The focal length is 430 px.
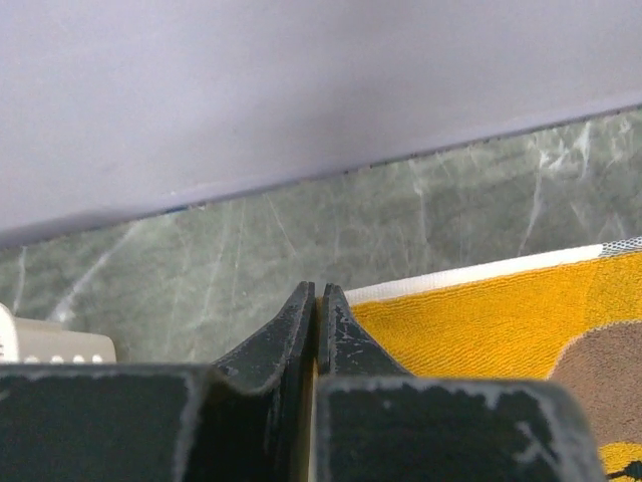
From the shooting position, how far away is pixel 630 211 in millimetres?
232

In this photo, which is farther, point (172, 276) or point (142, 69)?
point (172, 276)

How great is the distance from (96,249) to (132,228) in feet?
0.076

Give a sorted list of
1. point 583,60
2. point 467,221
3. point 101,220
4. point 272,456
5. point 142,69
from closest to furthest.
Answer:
point 272,456, point 142,69, point 583,60, point 467,221, point 101,220

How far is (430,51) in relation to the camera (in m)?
0.172

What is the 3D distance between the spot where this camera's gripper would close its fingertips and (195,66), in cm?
9.3

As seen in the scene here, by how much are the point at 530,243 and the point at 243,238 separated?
158 millimetres

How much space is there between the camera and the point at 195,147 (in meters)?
0.207

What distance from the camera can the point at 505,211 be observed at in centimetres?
23.7

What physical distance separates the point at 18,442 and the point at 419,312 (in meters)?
0.138

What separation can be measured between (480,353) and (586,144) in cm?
15.9

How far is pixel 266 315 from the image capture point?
0.233 metres

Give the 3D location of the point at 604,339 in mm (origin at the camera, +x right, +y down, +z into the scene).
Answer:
(116, 41, 171)

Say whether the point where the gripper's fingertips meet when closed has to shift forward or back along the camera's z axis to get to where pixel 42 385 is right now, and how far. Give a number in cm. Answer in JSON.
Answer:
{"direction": "back", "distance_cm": 11.5}

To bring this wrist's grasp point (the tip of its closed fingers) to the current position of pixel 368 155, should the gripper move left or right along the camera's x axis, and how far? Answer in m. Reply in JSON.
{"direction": "right", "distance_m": 0.027}

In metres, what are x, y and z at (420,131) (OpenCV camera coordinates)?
(0.054, -0.059, 0.231)

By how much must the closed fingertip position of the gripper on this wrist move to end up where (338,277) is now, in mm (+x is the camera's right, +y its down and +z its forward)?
(9, 1, 86)

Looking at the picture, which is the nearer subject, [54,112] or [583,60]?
[54,112]

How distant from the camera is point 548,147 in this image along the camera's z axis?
0.800ft

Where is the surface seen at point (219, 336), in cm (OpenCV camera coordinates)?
(-5.4, 5.1, 23.2)

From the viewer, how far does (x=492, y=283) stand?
0.161 m

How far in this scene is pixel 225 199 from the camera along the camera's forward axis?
0.824ft

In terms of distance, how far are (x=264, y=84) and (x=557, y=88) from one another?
153 millimetres

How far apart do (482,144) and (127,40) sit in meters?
0.188

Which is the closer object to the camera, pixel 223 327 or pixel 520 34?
pixel 520 34

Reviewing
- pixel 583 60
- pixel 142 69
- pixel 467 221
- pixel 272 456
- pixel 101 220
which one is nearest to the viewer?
pixel 272 456

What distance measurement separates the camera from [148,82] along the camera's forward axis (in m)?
0.161
